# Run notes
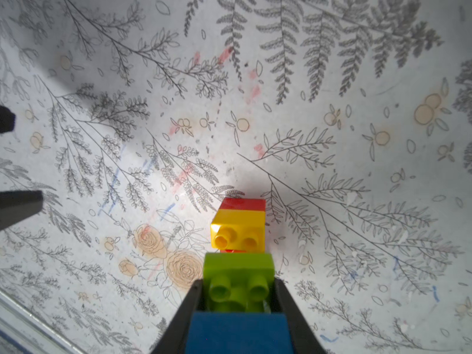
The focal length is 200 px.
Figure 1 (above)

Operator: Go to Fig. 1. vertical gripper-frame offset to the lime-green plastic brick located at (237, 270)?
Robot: Up by 1.5 centimeters.
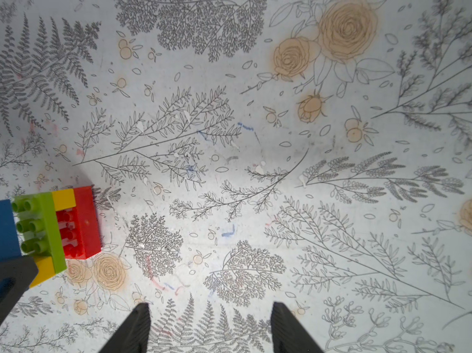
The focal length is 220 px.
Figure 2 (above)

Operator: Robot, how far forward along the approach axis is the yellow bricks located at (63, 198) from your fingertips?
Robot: ~10.1 centimeters.
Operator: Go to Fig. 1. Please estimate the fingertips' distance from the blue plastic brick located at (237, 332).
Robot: ~3.1 centimeters.
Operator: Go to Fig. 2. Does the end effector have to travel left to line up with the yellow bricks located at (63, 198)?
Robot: Yes.
